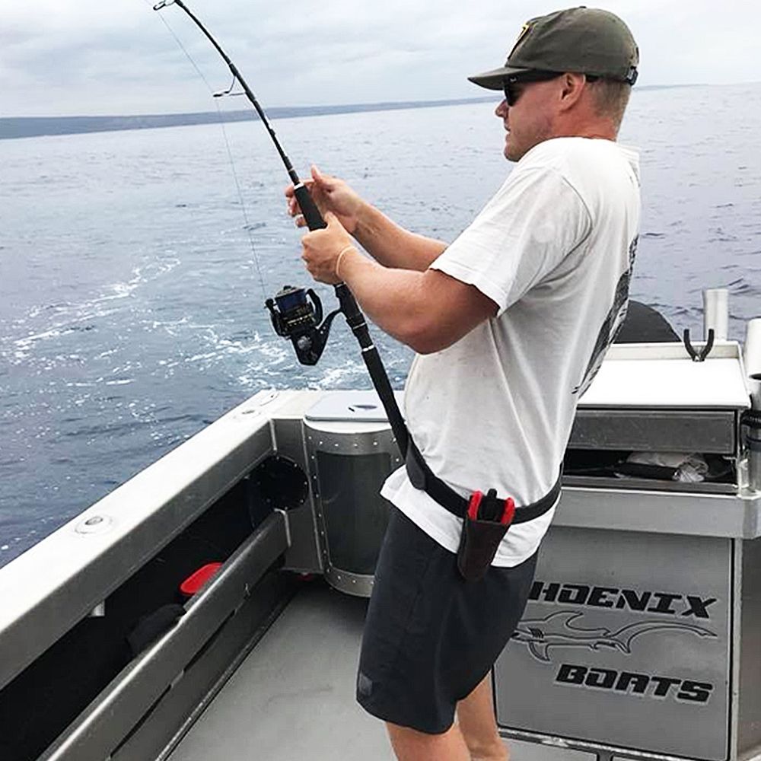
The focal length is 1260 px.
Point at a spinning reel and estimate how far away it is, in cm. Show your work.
Pixel: (300, 321)
Endpoints: (282, 287), (319, 360)
Apparent span = √((319 − 282)² + (360 − 287)²) = 82 px
Real span ≈ 15.6 cm
Distance from the camera = focal length × real span / apparent span = 1260 × 15.6 / 82 = 239.7 cm
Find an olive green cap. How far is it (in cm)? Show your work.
Pixel: (570, 48)
Endpoints: (468, 77), (632, 39)
Apparent span = √((632 − 468)² + (77 − 39)²) = 168 px
Real span ≈ 25.8 cm
Distance from the camera = focal length × real span / apparent span = 1260 × 25.8 / 168 = 193.5 cm
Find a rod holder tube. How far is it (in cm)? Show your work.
Pixel: (716, 313)
Endpoints: (715, 288), (717, 340)
Apparent span = √((717 − 715)² + (340 − 288)²) = 52 px
Real span ≈ 11.5 cm
Distance from the camera = focal length × real span / apparent span = 1260 × 11.5 / 52 = 278.7 cm
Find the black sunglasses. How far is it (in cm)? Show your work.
Pixel: (530, 78)
Endpoints: (502, 89), (598, 77)
Apparent span = √((598 − 502)² + (89 − 77)²) = 97 px
Real span ≈ 15.1 cm
Distance from the camera = focal length × real span / apparent span = 1260 × 15.1 / 97 = 196.1 cm
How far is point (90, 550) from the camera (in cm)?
241.2
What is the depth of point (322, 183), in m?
2.394
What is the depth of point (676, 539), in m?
2.304
